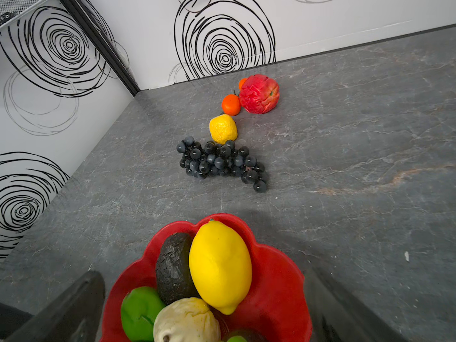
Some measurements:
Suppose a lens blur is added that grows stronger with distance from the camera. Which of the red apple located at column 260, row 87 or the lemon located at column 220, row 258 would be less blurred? the lemon
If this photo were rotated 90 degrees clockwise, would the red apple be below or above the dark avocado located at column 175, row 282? below
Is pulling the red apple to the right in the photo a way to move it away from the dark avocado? yes
